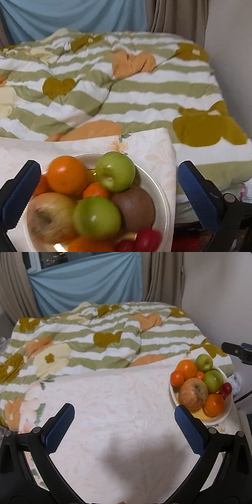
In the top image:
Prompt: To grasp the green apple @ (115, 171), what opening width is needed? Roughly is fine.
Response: 5 centimetres

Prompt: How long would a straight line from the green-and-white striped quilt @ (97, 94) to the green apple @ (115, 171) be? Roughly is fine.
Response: 46 centimetres

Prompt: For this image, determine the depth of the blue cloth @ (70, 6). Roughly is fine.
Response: 112 centimetres

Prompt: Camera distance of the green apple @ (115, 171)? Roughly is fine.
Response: 19 centimetres

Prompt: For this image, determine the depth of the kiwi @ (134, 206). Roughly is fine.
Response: 17 centimetres

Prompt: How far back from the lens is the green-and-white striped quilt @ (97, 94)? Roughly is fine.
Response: 62 centimetres

